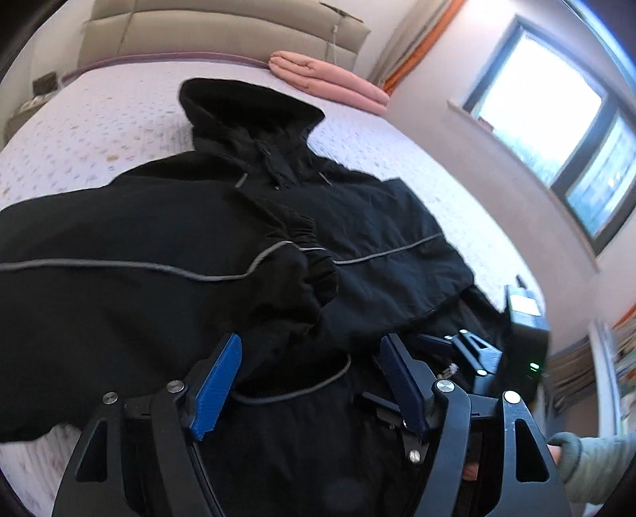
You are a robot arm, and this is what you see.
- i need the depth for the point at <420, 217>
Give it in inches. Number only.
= 15
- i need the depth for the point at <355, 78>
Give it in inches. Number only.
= 41
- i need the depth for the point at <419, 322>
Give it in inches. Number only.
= 10
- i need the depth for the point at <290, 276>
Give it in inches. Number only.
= 6
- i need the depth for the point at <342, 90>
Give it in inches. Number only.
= 41
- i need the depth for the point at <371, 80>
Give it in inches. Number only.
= 69
